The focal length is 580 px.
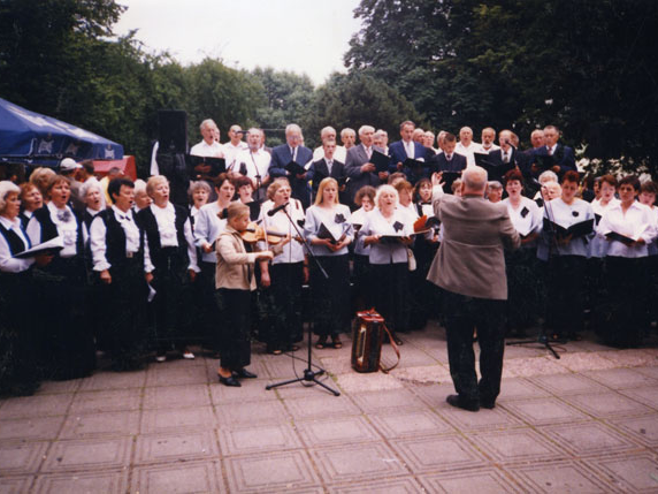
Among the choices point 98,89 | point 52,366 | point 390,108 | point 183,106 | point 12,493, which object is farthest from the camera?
point 183,106

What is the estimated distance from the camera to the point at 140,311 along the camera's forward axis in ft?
21.9

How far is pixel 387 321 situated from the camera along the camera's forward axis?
7.84 meters

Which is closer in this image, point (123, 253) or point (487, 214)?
point (487, 214)

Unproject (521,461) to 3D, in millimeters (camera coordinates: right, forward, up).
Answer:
(1470, 4418, -1632)

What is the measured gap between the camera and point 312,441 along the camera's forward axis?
4.78 meters

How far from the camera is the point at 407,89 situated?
71.3 ft

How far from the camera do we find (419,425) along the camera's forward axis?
201 inches

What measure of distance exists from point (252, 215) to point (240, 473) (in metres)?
3.50

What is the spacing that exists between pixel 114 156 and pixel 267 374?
746cm

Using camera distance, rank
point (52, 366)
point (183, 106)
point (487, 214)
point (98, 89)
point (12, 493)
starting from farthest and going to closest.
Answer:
point (183, 106) > point (98, 89) > point (52, 366) > point (487, 214) > point (12, 493)

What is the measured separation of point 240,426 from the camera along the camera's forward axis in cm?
506

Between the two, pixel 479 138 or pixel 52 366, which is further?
pixel 479 138

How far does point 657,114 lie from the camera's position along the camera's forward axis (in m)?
8.80

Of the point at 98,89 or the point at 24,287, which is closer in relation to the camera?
the point at 24,287

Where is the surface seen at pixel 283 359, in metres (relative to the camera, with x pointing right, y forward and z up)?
(-0.55, 7.08, -1.36)

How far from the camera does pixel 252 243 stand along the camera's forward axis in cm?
626

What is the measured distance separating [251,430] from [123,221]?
287 cm

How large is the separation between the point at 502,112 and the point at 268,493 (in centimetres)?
1919

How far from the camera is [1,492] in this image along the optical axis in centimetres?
398

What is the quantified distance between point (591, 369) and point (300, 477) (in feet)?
13.3

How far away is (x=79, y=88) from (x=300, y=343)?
1691 cm

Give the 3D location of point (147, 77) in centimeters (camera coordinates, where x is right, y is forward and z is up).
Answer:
(-1096, 3556, 1024)
